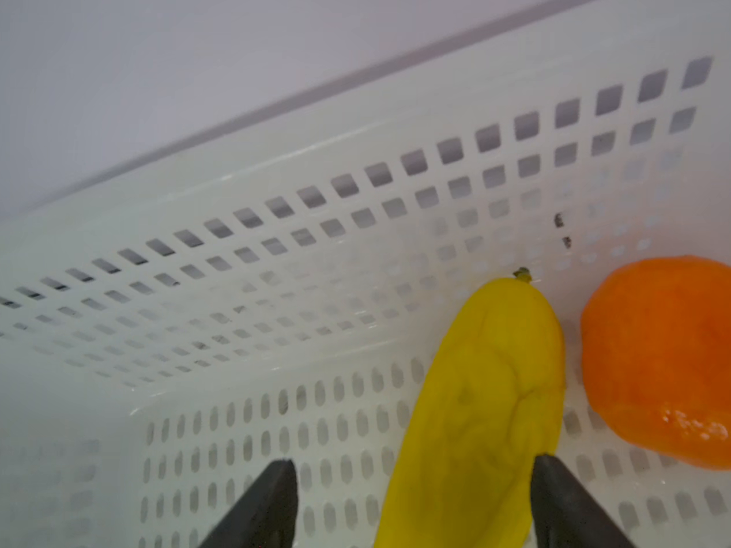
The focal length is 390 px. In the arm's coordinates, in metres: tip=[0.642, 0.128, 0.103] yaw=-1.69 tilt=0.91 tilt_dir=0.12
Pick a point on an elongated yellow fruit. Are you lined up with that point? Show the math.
Elongated yellow fruit: at (473, 431)
Spot straight below the gripper: (430, 467)
Gap right in the picture ≈ 0.014 m
Gap up in the picture ≈ 0.010 m
Picture right, in the arm's axes = (cos(yaw), sin(yaw)) = (cos(-1.69), sin(-1.69)) = (-0.119, -0.993)
Picture up, in the arm's axes = (-sin(yaw), cos(yaw)) = (0.993, -0.119)
Move = gap right × picture right + gap up × picture up = 0.014 × (-0.119, -0.993) + 0.010 × (0.993, -0.119) = (0.008, -0.015) m
Goal = tip + move = (0.642, 0.128) + (0.008, -0.015) = (0.650, 0.113) m
Distance to move = √(0.008² + (-0.015)²) = 0.017 m
Lined up (within 0.02 m)? 0.017 < 0.02, so yes
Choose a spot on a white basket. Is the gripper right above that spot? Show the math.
White basket: at (340, 190)
Spot straight below the gripper: (430, 467)
Gap right in the picture ≈ -0.016 m
Gap up in the picture ≈ 0.073 m
Picture right, in the arm's axes = (cos(yaw), sin(yaw)) = (cos(-1.69), sin(-1.69)) = (-0.119, -0.993)
Picture up, in the arm's axes = (-sin(yaw), cos(yaw)) = (0.993, -0.119)
Move = gap right × picture right + gap up × picture up = -0.016 × (-0.119, -0.993) + 0.073 × (0.993, -0.119) = (0.074, 0.007) m
Goal = tip + move = (0.642, 0.128) + (0.074, 0.007) = (0.716, 0.135) m
Distance to move = √(0.074² + 0.007²) = 0.074 m
Lined up (within 0.02 m)? 0.074 ≥ 0.02, so no
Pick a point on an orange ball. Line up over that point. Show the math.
Orange ball: at (691, 362)
Spot straight below the gripper: (430, 467)
Gap right in the picture ≈ 0.077 m
Gap up in the picture ≈ 0.026 m
Picture right, in the arm's axes = (cos(yaw), sin(yaw)) = (cos(-1.69), sin(-1.69)) = (-0.119, -0.993)
Picture up, in the arm's axes = (-sin(yaw), cos(yaw)) = (0.993, -0.119)
Move = gap right × picture right + gap up × picture up = 0.077 × (-0.119, -0.993) + 0.026 × (0.993, -0.119) = (0.017, -0.080) m
Goal = tip + move = (0.642, 0.128) + (0.017, -0.080) = (0.659, 0.048) m
Distance to move = √(0.017² + (-0.080)²) = 0.082 m
Lined up before the move (within 0.02 m)? 0.082 ≥ 0.02, so no
